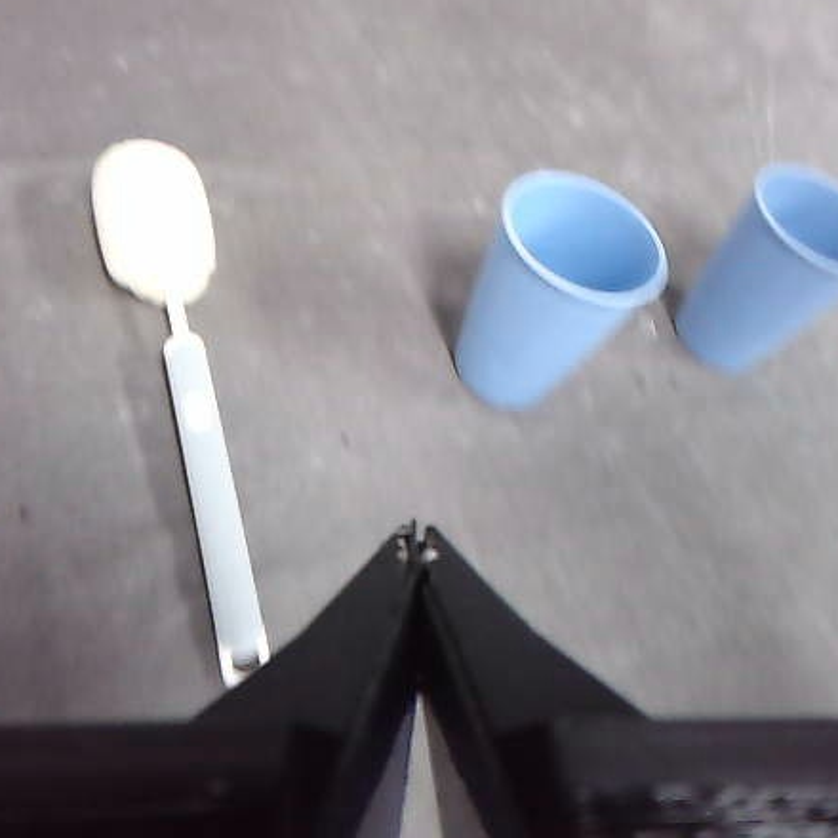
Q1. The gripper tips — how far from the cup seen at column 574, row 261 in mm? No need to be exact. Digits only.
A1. 342

